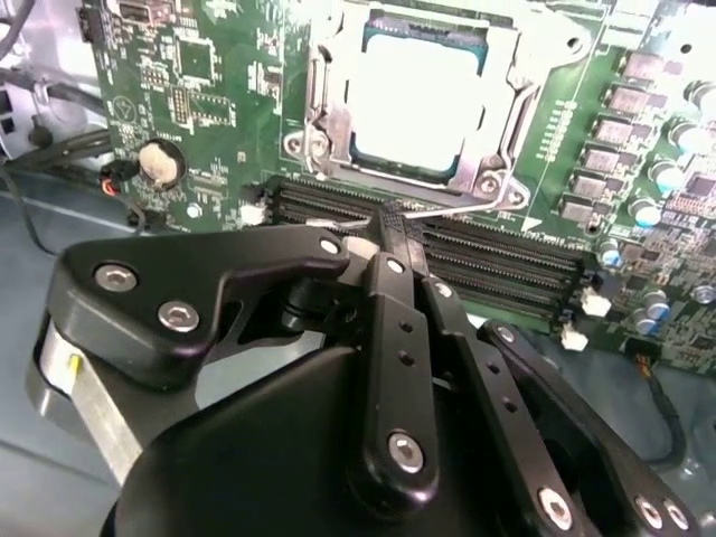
**Can you tell if point (226,206) is closer to the camera than point (531,365)?**
Nope

**Find the distance between the cpu at (420,101) and point (131,356). Answer in cm.**
Approximately 13 cm

**What is the Euclidean distance between point (182,170) and point (628,143) (cm)?**
Approximately 19 cm

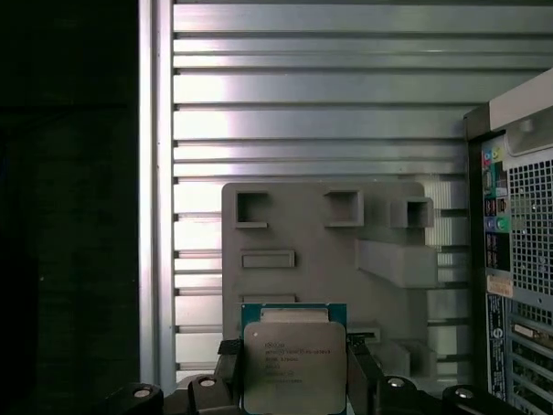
**Can you tell if the cpu at (294,359) is closer to the camera than point (198,143)?**
Yep

**Find the distance between the cpu at (294,359) and the grey fixture block at (291,228). Answer in cm.**
Approximately 24 cm

**What is the Euclidean distance between point (521,58) and point (198,143) (cm)?**
Approximately 38 cm

